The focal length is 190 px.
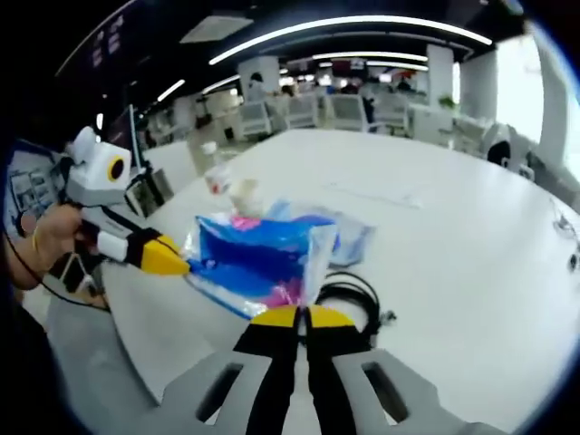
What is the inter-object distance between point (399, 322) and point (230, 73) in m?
6.06

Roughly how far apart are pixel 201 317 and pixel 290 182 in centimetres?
40.9

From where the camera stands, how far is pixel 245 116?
2.67 meters

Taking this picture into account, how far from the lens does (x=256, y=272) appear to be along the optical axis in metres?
0.15

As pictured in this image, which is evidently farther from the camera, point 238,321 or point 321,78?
point 321,78

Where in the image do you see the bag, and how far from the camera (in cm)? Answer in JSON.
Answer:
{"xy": [257, 257], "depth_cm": 15.0}

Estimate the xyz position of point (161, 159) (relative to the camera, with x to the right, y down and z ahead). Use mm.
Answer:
(-1449, -652, 1571)

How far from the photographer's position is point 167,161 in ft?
5.26

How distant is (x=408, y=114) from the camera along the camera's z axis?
88.69 inches

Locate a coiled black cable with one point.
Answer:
(355,297)

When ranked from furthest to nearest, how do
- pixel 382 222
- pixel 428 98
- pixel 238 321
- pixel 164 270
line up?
1. pixel 428 98
2. pixel 382 222
3. pixel 238 321
4. pixel 164 270

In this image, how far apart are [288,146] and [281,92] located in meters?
2.42

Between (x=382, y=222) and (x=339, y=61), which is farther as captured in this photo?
(x=339, y=61)

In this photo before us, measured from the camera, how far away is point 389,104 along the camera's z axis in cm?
230.0

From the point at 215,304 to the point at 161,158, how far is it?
2.02 m

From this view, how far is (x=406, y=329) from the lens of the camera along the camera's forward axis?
19.5 centimetres

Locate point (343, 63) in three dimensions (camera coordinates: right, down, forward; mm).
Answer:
(742, -2599, 2326)

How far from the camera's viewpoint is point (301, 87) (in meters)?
2.88

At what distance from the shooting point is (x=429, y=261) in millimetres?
270
